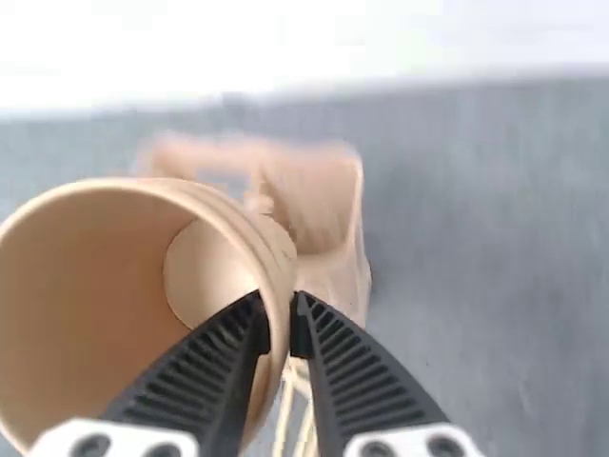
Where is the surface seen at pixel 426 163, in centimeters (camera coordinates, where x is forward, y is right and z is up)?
(43.1, 11.3, 6.7)

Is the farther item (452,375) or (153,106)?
(153,106)

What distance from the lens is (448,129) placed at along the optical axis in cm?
44.2

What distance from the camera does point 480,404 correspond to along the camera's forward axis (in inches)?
13.08

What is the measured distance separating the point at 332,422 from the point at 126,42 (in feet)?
1.583

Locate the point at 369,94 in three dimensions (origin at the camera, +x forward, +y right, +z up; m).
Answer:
(0.478, 0.061, 0.150)

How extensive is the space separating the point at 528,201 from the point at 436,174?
86 millimetres

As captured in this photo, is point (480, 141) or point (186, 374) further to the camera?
point (480, 141)

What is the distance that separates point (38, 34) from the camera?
1.457ft

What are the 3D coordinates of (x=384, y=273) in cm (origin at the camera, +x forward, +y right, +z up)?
(38.9, 6.4, -4.0)

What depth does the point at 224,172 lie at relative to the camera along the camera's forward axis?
460 mm

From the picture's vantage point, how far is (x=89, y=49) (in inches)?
18.19

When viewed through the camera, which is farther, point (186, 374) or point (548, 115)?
point (548, 115)

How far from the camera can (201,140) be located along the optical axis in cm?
48.7

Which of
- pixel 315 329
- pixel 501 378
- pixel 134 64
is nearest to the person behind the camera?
pixel 315 329

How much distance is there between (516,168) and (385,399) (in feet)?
1.248

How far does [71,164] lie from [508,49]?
502 millimetres

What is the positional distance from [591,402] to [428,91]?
325 millimetres

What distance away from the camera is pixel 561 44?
43.6cm

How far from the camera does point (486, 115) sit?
442mm

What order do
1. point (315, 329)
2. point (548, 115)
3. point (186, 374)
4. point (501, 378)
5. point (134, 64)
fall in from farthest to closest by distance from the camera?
point (134, 64) → point (548, 115) → point (501, 378) → point (315, 329) → point (186, 374)

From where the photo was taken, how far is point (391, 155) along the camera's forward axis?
0.441 meters

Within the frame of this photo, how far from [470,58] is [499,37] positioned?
0.035m
